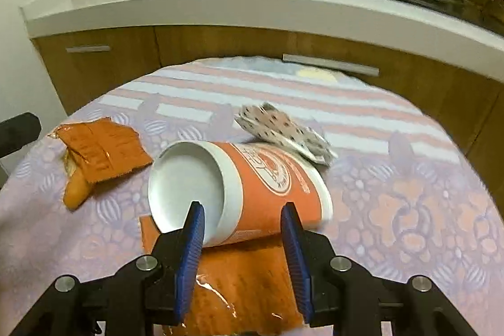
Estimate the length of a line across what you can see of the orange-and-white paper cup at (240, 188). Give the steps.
Physical size ~ 5.0 cm
Opposite edges: (240, 144), (240, 242)
Apparent size = 242 - 144 = 98 px
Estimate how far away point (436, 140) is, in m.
0.266
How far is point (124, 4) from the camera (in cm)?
38.7
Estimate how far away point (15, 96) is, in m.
0.498
